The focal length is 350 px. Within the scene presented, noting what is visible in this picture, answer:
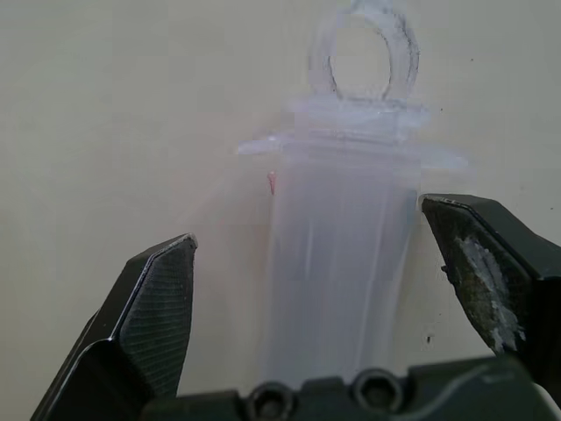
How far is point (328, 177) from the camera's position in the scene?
3.47 inches

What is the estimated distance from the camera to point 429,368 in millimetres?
53

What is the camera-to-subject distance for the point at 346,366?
0.10 metres

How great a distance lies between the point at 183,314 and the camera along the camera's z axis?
87 millimetres

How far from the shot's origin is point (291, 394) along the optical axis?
58 mm

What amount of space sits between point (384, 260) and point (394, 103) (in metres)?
0.04

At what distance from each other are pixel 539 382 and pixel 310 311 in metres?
0.05

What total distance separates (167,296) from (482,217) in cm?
7.2

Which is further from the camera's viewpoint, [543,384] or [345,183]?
[345,183]

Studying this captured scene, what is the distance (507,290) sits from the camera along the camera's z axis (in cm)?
6.6

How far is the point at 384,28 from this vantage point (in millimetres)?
88

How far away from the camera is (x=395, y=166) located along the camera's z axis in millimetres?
89

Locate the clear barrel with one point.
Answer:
[342,281]

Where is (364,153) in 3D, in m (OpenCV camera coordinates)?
(0.022, -0.014, 0.088)

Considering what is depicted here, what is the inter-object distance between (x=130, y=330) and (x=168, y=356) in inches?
0.60

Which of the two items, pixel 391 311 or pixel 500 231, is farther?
pixel 391 311

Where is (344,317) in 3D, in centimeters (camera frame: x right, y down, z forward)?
(1.8, 2.9, 9.2)

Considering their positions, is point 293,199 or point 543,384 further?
point 293,199
